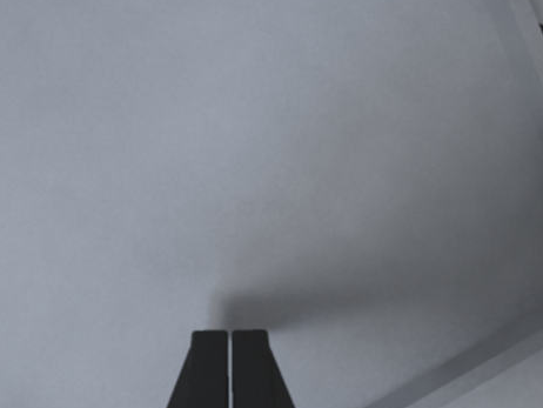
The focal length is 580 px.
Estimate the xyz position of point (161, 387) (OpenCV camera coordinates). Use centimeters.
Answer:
(-2.8, 4.7, 14.5)

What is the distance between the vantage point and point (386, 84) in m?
0.15

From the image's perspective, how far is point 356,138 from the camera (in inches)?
5.89

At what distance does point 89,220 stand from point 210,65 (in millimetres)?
48

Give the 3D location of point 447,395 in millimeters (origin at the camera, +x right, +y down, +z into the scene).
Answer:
(45, 49, 151)

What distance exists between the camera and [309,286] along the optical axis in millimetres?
151

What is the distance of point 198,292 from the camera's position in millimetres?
145

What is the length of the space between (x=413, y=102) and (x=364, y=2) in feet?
0.09

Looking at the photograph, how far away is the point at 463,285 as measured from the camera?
0.16 m

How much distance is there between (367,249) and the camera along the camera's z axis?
15.3cm

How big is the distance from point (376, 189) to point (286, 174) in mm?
24

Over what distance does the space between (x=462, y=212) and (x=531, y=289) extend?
0.100 ft

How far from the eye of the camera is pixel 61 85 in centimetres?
13.4

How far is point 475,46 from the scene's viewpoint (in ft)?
0.50
